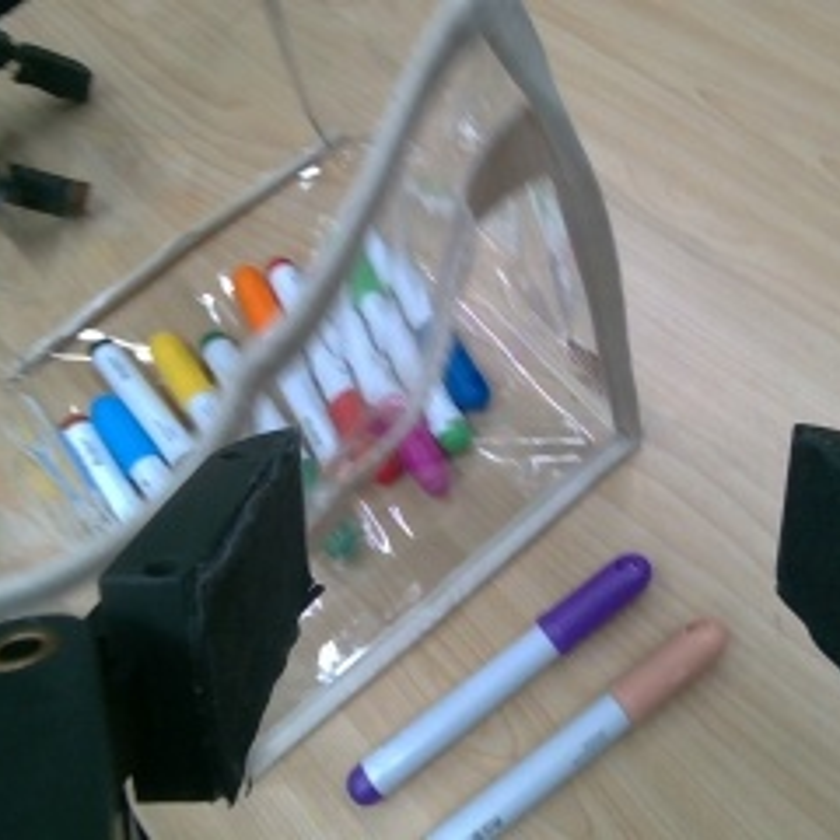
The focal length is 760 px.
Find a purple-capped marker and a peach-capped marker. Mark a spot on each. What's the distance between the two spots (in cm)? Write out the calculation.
Purple-capped marker: at (596, 603), depth ~ 27.9 cm
Peach-capped marker: at (684, 656), depth ~ 26.9 cm
Difference across the image ~ 3.4 cm
Depth difference = 27.9 - 26.9 = 1.0 cm
Distance = sqrt(difference across the image**2 + depth difference**2) = sqrt(3.4**2 + 1.0**2) = 3.5 cm
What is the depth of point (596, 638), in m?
0.288
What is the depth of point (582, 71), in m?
0.418
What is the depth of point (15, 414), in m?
0.372
